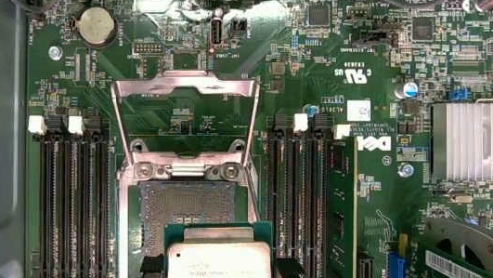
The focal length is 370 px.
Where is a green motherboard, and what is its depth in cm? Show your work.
Pixel: (339, 57)
Endpoints: (27, 145), (431, 145)
Apparent span = 431 − 27 = 404 px
True span ≈ 22.3 cm
Depth = focal length × true span ÷ apparent span = 370 × 22.3 ÷ 404 = 20.4 cm
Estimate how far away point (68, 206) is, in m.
0.201
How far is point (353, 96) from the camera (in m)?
0.203
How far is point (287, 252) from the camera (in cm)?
20.0
